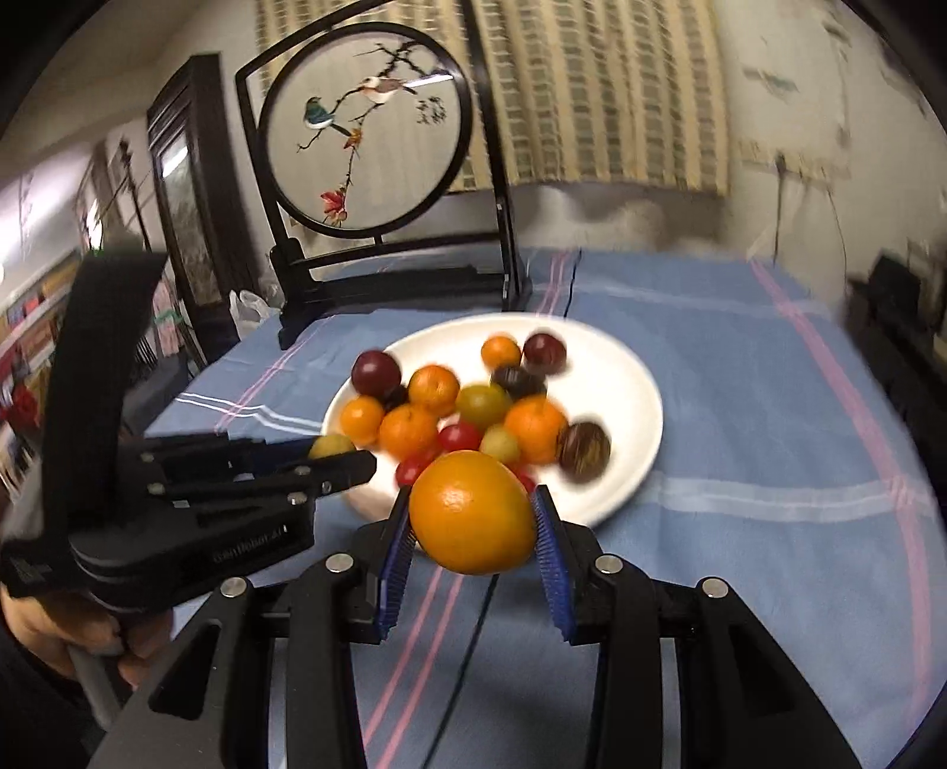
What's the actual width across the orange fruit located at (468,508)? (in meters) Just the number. 0.035
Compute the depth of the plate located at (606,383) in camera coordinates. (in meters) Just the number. 0.290
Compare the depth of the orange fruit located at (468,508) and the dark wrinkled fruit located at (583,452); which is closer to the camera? orange fruit
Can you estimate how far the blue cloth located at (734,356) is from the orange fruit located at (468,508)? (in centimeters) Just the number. 34.6
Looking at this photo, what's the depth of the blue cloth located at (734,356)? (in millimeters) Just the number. 303
